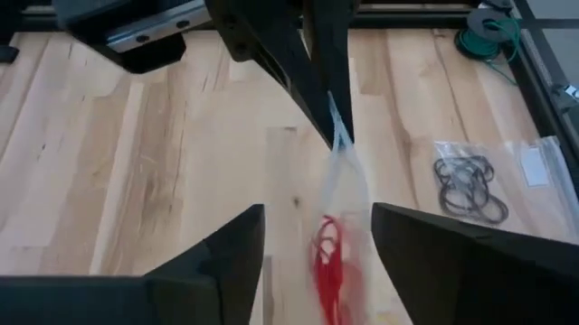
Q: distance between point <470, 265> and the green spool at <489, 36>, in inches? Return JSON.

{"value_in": 17.9}

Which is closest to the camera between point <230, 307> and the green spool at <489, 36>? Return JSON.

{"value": "point <230, 307>"}

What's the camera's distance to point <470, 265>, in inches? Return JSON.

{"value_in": 2.4}

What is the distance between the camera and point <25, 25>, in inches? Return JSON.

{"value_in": 16.4}

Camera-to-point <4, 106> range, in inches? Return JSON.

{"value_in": 14.7}

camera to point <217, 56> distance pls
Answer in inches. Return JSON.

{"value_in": 16.3}

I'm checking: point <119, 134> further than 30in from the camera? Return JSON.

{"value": false}

